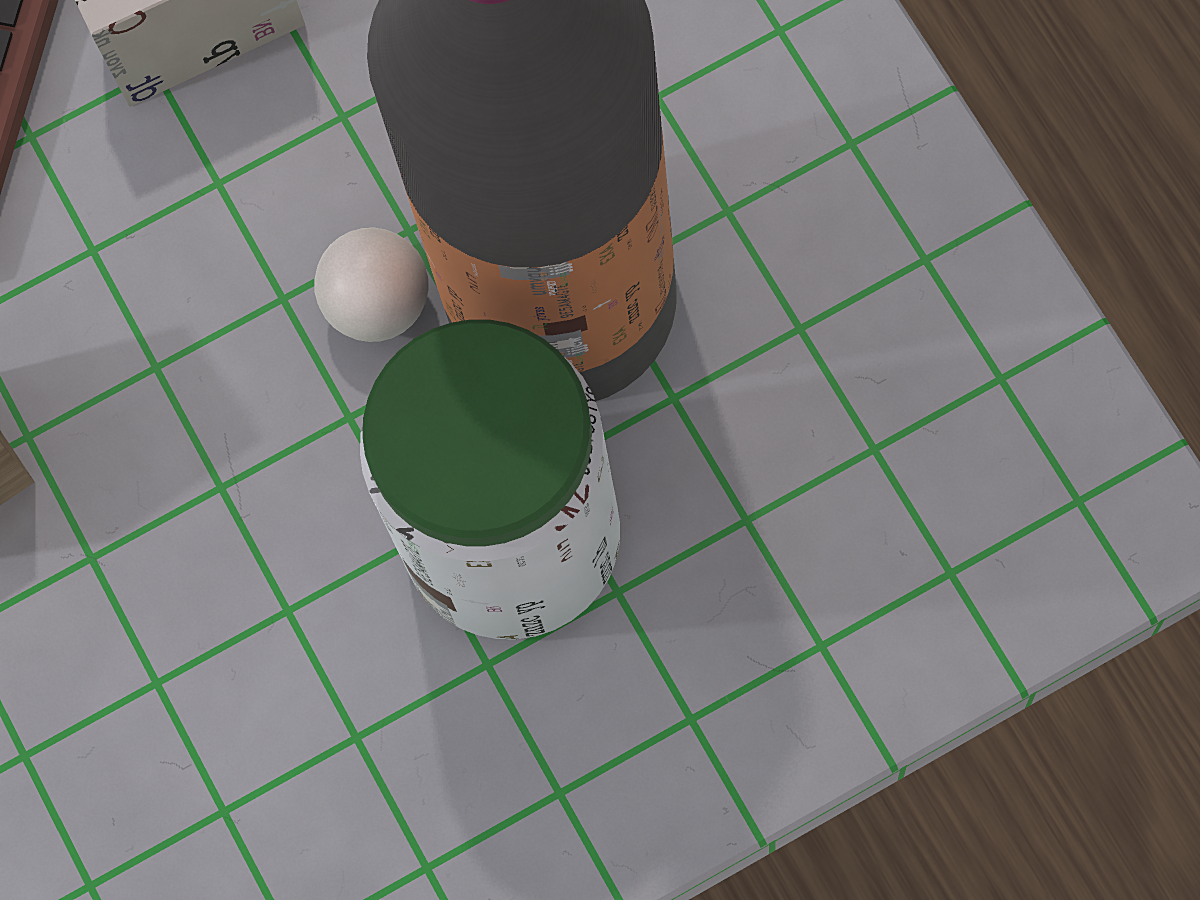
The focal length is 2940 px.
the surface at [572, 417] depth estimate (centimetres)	95.9
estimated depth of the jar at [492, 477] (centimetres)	95.5
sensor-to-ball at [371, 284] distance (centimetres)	108.5
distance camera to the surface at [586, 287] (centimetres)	99.1
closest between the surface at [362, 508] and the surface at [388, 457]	surface at [388, 457]
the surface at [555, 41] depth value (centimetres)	85.8
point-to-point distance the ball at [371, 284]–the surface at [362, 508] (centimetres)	8.5
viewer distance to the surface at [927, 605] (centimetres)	108.1
